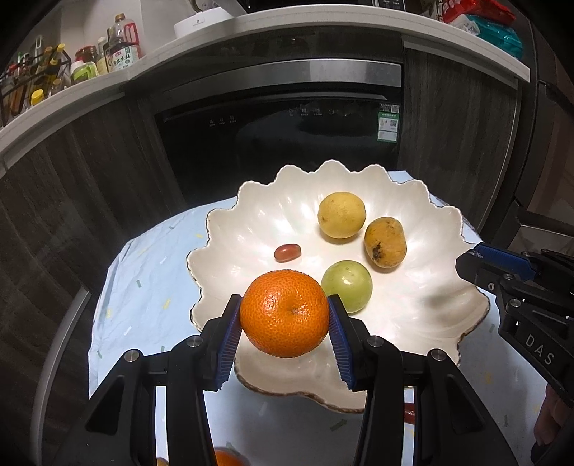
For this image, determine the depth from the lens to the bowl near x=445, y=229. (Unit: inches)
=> 7.8 inches
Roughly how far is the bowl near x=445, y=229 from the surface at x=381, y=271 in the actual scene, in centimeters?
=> 9.0 centimeters
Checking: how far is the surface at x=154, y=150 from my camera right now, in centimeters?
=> 49.7 centimeters
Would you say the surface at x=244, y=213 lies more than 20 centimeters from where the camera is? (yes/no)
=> yes
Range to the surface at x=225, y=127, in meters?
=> 0.442 meters
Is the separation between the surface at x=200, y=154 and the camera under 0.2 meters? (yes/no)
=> no
